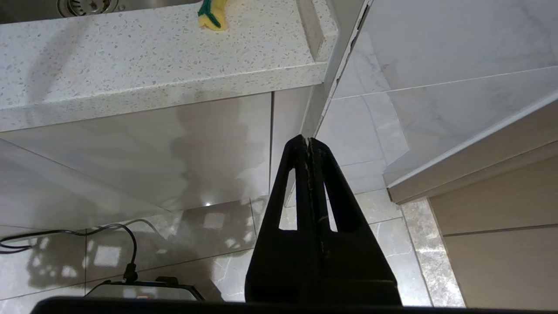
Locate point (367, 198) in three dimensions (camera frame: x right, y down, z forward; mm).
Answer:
(323, 147, 1040)

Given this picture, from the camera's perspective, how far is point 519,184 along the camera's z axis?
2.022 feet

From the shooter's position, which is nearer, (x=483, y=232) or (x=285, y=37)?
(x=285, y=37)

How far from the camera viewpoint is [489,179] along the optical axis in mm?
689

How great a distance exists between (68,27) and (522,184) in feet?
2.77

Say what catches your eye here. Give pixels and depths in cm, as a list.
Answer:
- countertop (152, 56): 28.7 cm

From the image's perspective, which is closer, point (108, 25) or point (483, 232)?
point (108, 25)

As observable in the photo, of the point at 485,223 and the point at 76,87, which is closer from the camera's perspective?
the point at 76,87

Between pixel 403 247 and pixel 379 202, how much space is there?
0.573ft

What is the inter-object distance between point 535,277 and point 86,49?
3.129 ft

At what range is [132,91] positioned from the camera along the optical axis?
27.9cm

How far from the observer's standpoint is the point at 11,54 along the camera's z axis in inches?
11.06

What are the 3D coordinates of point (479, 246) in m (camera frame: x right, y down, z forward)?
(0.562, 0.247, 0.779)

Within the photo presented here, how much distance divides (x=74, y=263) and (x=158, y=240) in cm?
27.9

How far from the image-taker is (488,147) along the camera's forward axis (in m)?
0.59

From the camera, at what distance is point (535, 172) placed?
1.879 ft

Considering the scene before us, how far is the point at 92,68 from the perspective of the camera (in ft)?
0.92

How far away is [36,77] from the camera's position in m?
0.28
